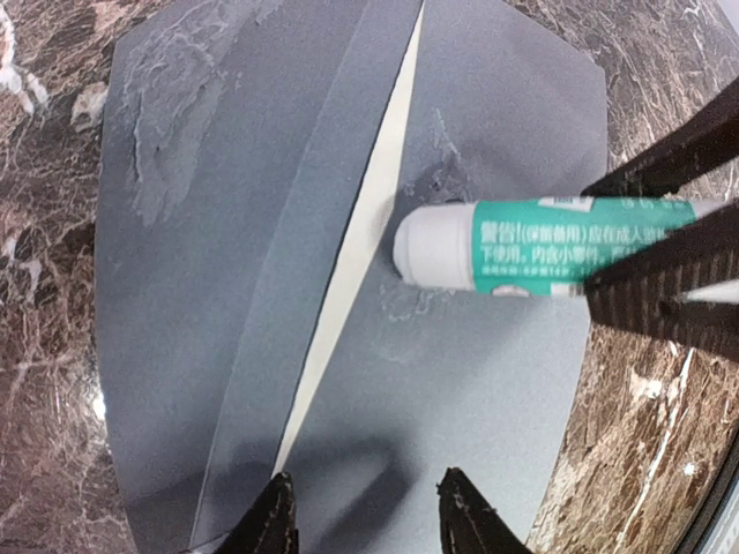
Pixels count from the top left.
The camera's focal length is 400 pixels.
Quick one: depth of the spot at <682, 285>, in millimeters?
About 56 mm
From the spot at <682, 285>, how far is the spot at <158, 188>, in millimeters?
About 121 mm
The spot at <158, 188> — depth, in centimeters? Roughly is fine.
About 9 cm
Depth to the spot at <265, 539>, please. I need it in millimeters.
About 65 mm
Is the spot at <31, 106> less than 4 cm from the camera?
No
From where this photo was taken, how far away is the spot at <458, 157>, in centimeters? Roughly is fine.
About 12 cm
